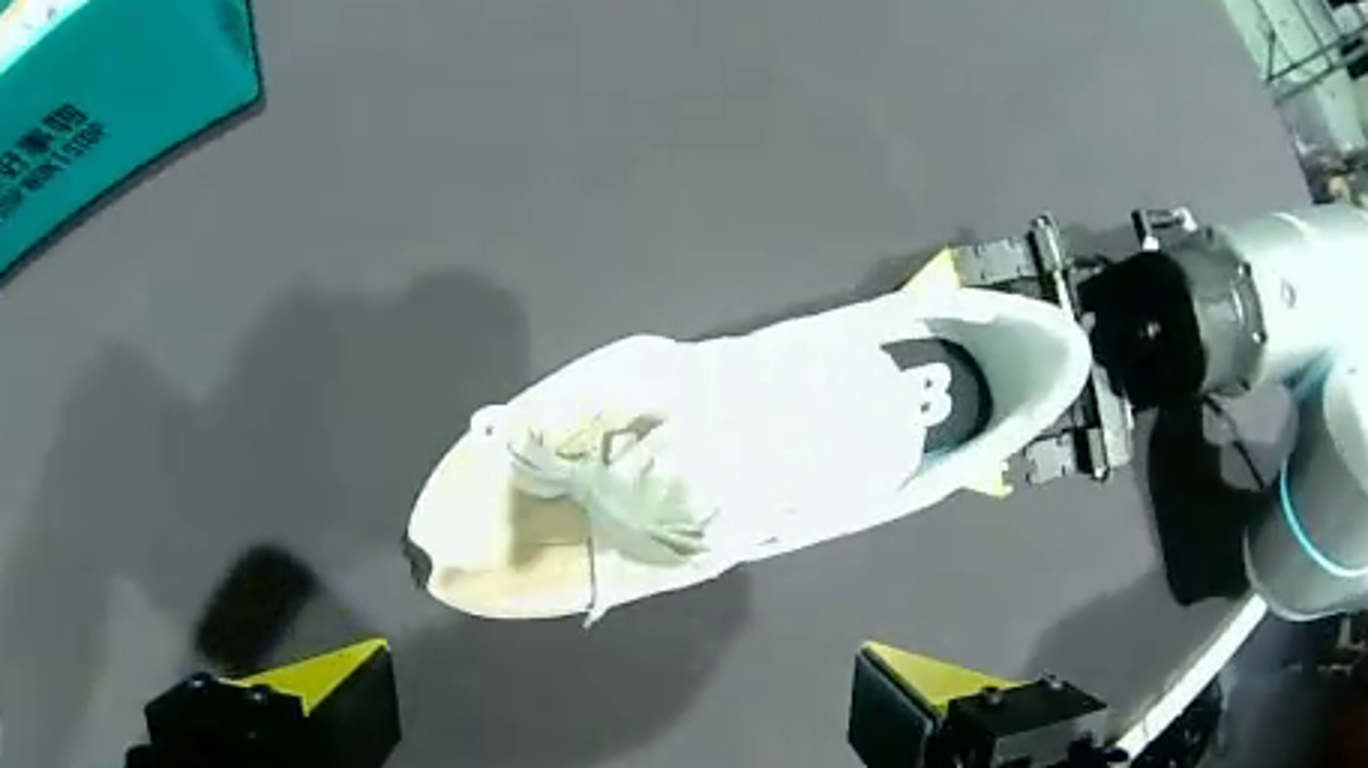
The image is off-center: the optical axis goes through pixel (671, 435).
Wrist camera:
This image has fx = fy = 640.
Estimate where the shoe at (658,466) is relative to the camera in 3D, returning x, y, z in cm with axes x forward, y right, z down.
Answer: 22.0, 0.1, 1.3
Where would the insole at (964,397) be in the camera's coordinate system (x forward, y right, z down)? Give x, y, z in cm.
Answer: 27.9, 14.9, -1.4
